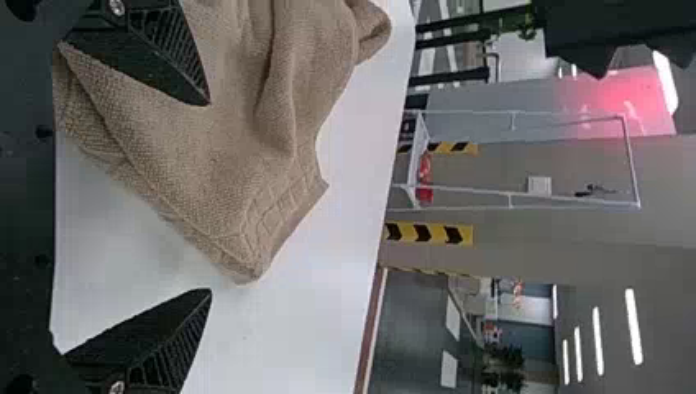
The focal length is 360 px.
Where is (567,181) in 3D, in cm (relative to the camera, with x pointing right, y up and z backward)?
(124.5, 8.2, -206.3)

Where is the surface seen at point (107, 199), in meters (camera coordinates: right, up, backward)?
(-0.148, -0.002, -0.213)

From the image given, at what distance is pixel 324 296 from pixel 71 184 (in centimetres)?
30.6

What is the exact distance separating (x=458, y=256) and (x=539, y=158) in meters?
0.811

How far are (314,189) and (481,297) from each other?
8.198 meters

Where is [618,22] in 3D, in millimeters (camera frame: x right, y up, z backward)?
(1229, 805, -1640)

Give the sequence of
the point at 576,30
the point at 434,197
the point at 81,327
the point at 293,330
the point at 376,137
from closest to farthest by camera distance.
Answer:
1. the point at 81,327
2. the point at 293,330
3. the point at 376,137
4. the point at 576,30
5. the point at 434,197

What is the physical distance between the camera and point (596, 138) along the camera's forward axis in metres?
2.128

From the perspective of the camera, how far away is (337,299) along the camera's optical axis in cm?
47.8

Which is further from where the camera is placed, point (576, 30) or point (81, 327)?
point (576, 30)

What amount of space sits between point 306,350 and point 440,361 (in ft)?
20.858

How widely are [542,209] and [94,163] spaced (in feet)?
7.195

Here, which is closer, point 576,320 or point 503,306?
point 576,320

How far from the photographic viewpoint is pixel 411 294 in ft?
13.313

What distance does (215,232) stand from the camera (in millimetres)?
248

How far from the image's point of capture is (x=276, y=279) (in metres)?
0.358

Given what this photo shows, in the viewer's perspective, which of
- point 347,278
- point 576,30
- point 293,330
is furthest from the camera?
point 576,30

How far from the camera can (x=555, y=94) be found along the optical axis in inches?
95.57

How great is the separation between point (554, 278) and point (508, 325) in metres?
12.290

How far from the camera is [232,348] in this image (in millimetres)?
302

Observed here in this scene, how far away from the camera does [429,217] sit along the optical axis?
2258mm

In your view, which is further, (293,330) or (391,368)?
(391,368)

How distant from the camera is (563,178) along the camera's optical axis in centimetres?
207.6
